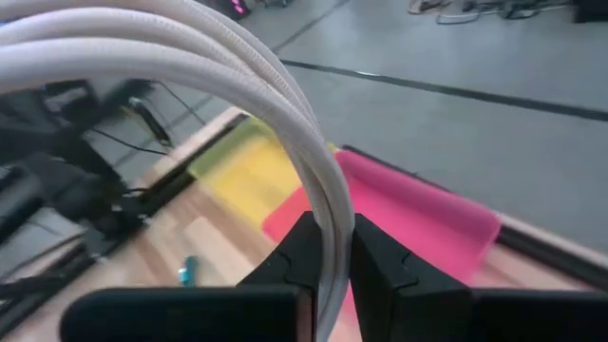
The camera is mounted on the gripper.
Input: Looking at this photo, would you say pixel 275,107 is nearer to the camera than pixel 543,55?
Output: Yes.
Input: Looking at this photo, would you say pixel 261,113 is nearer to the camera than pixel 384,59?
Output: Yes.
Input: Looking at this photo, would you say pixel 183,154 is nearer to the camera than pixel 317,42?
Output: Yes.
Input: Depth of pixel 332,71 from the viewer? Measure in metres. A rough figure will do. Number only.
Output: 2.7
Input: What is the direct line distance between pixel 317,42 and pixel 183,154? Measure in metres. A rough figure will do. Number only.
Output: 2.8
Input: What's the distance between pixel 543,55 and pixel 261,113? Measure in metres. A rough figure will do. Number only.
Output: 2.6
